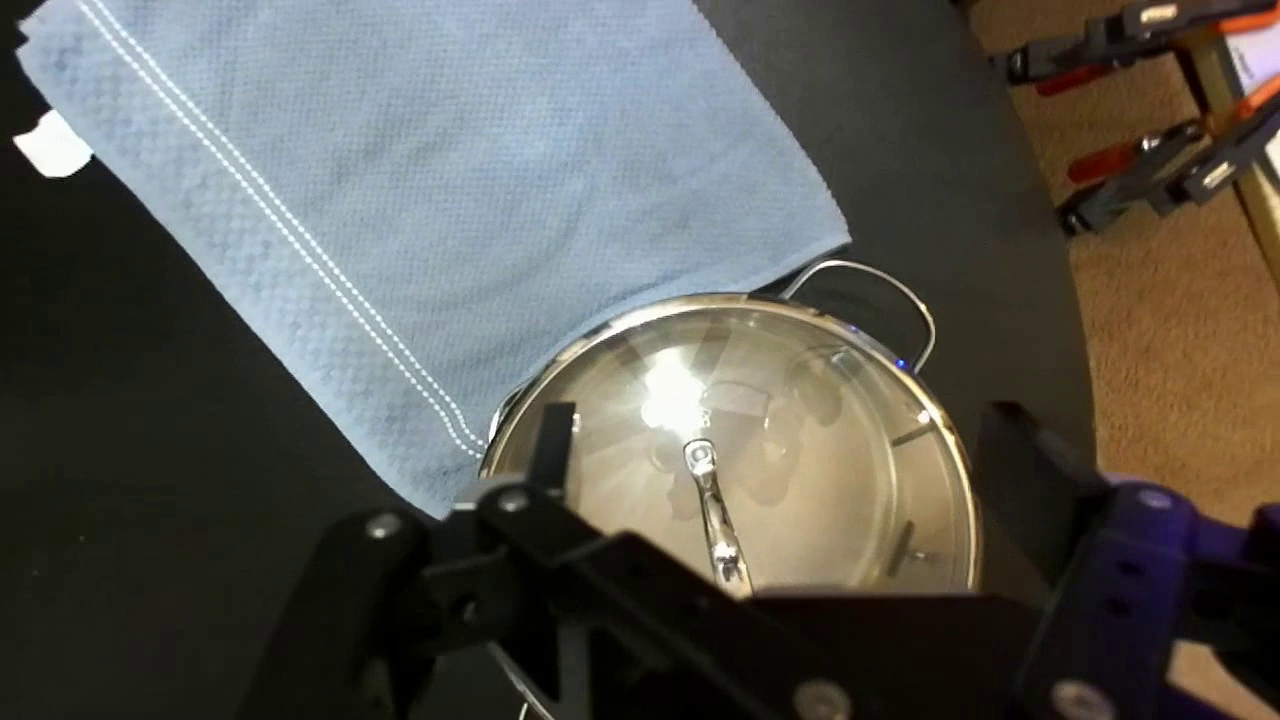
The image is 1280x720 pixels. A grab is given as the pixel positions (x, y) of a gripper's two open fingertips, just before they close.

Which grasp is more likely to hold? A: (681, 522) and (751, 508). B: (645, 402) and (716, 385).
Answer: A

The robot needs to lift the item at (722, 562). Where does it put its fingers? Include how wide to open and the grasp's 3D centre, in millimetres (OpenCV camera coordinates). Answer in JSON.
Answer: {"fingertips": [[674, 509], [746, 489]], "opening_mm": 34, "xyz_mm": [30, 62, 333]}

